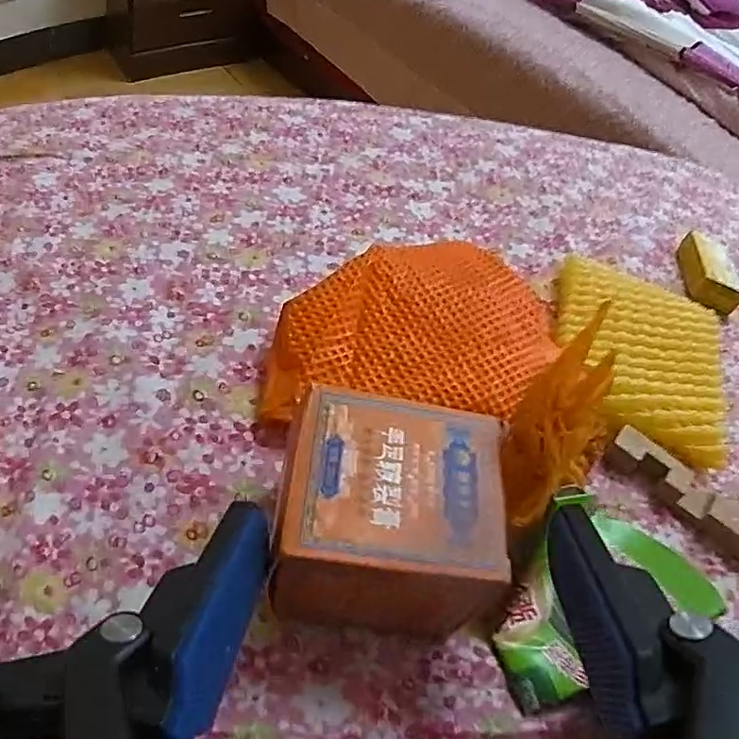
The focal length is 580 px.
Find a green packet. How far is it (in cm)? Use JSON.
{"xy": [534, 646], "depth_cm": 14.3}
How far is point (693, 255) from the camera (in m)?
0.28
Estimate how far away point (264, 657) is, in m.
0.13
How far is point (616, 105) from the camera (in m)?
0.79
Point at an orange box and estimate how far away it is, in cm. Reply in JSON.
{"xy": [393, 505], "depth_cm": 11.8}
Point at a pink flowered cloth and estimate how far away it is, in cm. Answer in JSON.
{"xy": [21, 428], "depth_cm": 15.2}
